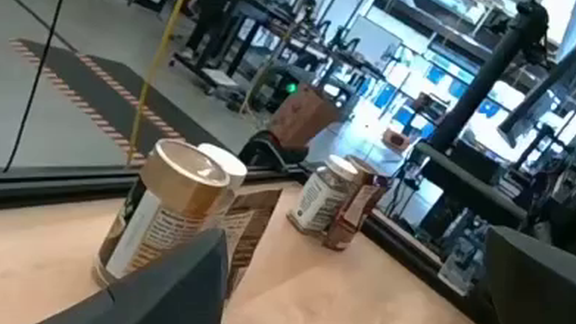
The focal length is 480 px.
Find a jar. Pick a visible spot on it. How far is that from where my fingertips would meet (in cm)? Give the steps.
Where the fingertips would meet: at (351, 255), depth: about 11.0 cm
Jar: at (330, 183), depth: about 61.9 cm
Ahead = object depth - fingertip depth = 61.9 - 11.0 = 50.9 cm
Right of the fingertips: about 2.0 cm
Down from the fingertips: about -0.4 cm
Straight-line distance = sqrt(ahead^2 + right^2 + down^2) = sqrt(50.9^2 + 2.0^2 + (-0.4)^2) = 50.9 cm
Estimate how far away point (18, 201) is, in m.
0.368
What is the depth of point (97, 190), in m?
0.437
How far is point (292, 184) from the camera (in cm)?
78.7
